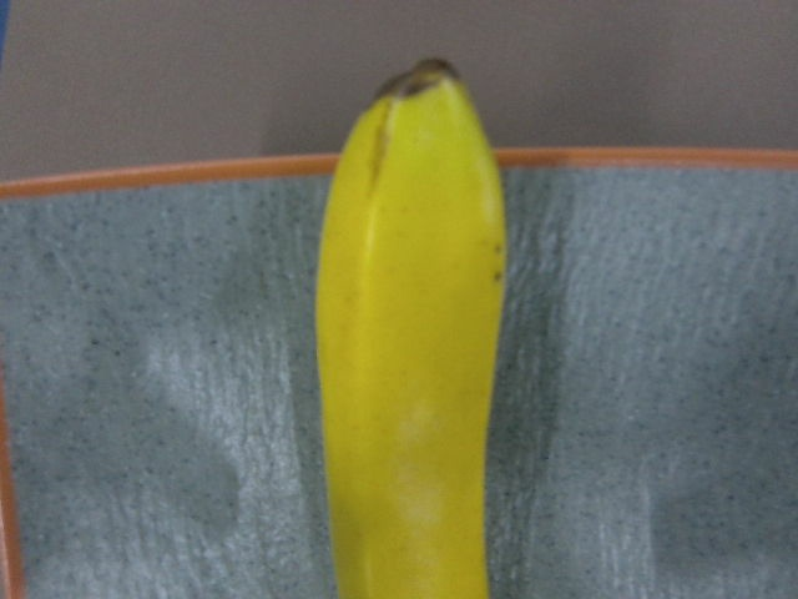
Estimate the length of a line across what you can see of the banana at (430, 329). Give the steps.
Actual size ≈ 3.7 cm
Endpoints: (317, 329), (498, 329)
Size in pixels = 498 − 317 = 181 px
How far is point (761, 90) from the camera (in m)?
0.186
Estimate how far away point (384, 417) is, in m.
0.118
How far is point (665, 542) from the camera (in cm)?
15.5
